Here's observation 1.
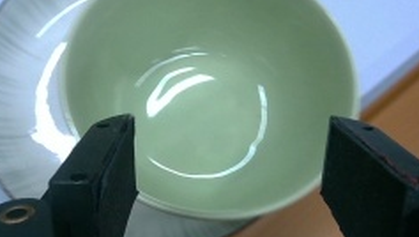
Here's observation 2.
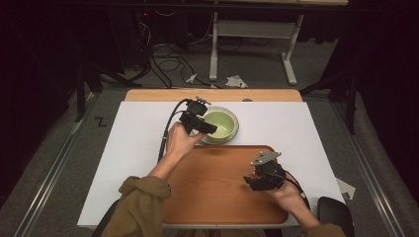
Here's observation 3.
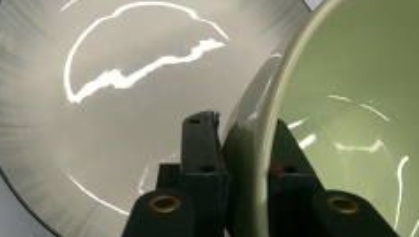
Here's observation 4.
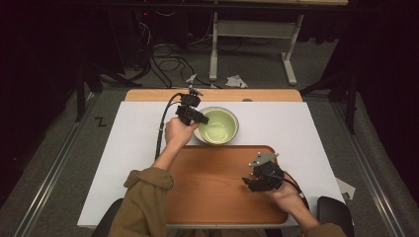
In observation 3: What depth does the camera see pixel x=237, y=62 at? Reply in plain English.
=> The distance between the lens and pixel x=237, y=62 is 228 millimeters.
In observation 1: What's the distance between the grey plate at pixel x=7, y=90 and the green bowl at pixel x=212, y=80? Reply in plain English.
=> The green bowl at pixel x=212, y=80 lies at a distance from the grey plate at pixel x=7, y=90 of about 115 millimeters.
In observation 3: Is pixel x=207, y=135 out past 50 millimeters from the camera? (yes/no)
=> Yes
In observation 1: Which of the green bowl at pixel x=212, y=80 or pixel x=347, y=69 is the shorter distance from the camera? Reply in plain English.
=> Weighing the green bowl at pixel x=212, y=80 against pixel x=347, y=69 for camera distance, the nearer is pixel x=347, y=69.
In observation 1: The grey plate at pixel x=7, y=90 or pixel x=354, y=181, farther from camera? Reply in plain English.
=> Between pixel x=354, y=181 and the grey plate at pixel x=7, y=90, the one that lies farther from the camera is the grey plate at pixel x=7, y=90.
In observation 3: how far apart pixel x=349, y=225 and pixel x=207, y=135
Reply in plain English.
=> Pixel x=207, y=135 lies at a distance from pixel x=349, y=225 of about 42 millimeters.
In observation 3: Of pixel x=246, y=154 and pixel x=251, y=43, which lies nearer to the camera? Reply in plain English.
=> Of the two, pixel x=246, y=154 and pixel x=251, y=43, the one nearest the camera is pixel x=246, y=154.
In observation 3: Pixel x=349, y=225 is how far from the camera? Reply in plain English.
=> The camera is separated from pixel x=349, y=225 by 67 millimeters.
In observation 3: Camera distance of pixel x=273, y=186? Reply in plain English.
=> Pixel x=273, y=186 has a depth from the camera of 78 millimeters.
